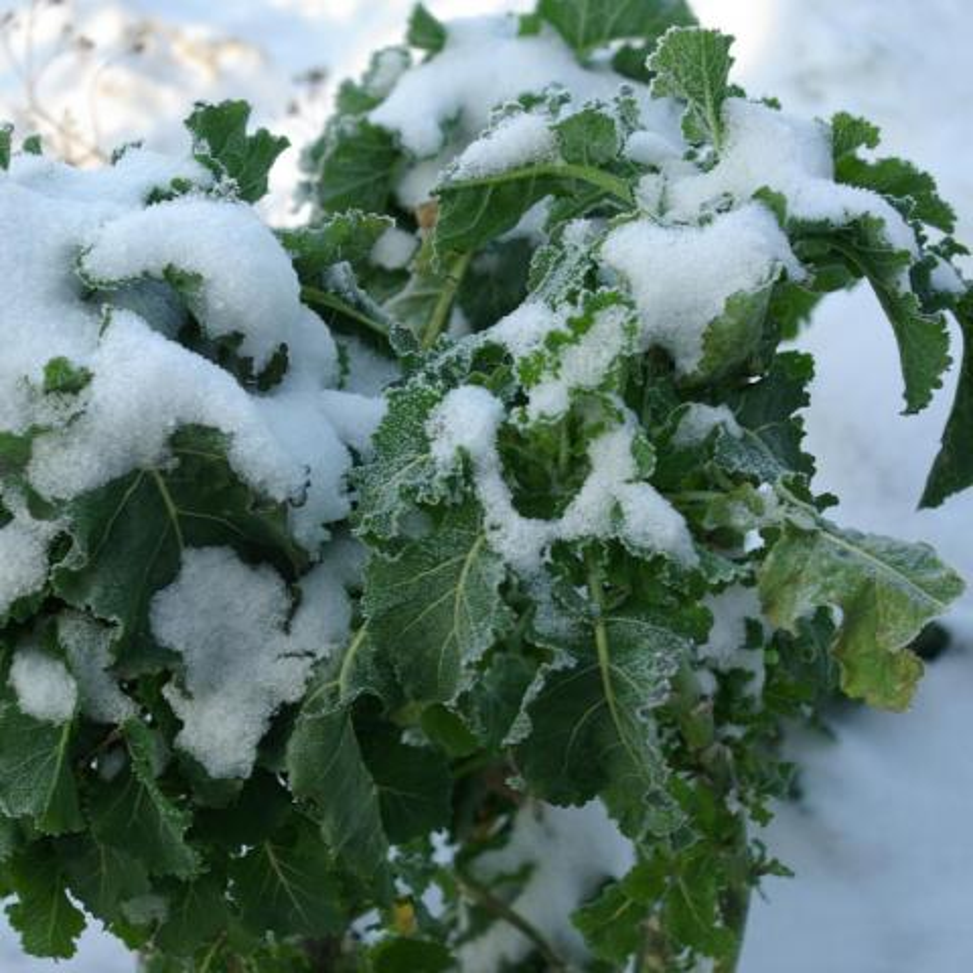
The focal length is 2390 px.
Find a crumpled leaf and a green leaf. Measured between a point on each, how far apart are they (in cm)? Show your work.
Crumpled leaf: at (862, 599), depth ≈ 98.5 cm
Green leaf: at (159, 536), depth ≈ 104.2 cm
Offset in the image plane ≈ 29.8 cm
Depth offset = 104.2 - 98.5 = 5.7 cm
Distance = √(offset in the image plane² + depth offset²) = √(29.8² + 5.7²) = 30.3 cm
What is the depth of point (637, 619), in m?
1.04
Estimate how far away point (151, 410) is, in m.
1.01
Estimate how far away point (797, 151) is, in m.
1.10
